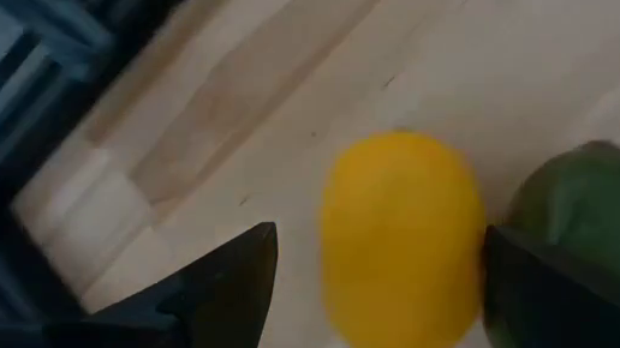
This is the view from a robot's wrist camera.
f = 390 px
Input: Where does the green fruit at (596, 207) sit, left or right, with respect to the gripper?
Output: Right
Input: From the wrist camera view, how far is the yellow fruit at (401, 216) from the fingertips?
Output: About 9 millimeters
